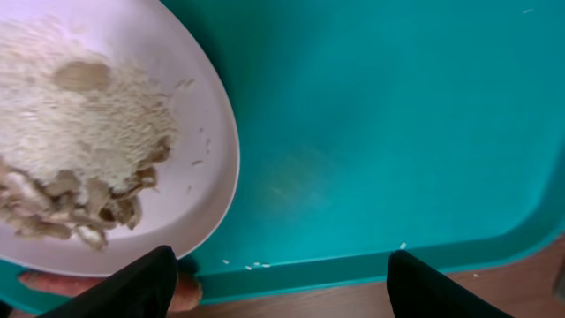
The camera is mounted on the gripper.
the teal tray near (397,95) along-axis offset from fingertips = 10 centimetres
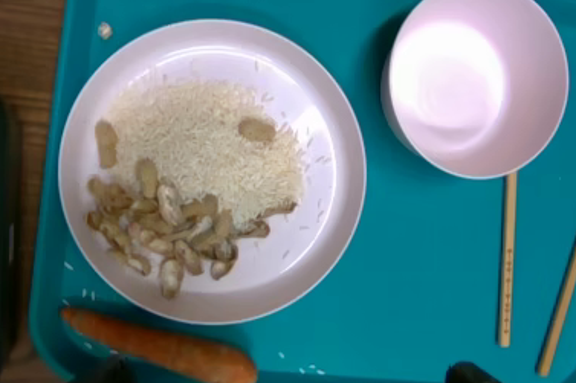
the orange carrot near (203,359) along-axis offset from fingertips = 16 centimetres
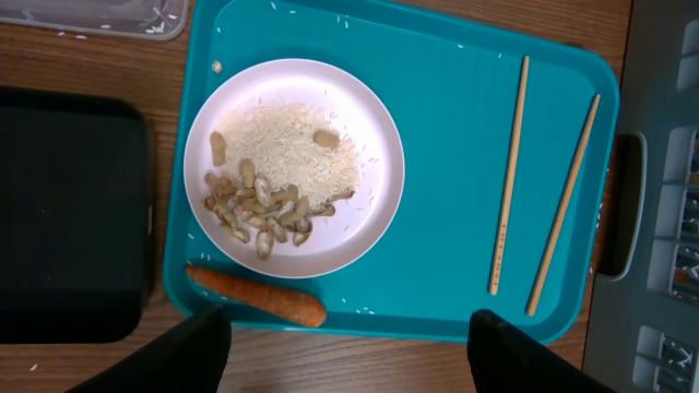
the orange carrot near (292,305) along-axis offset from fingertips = 16 centimetres
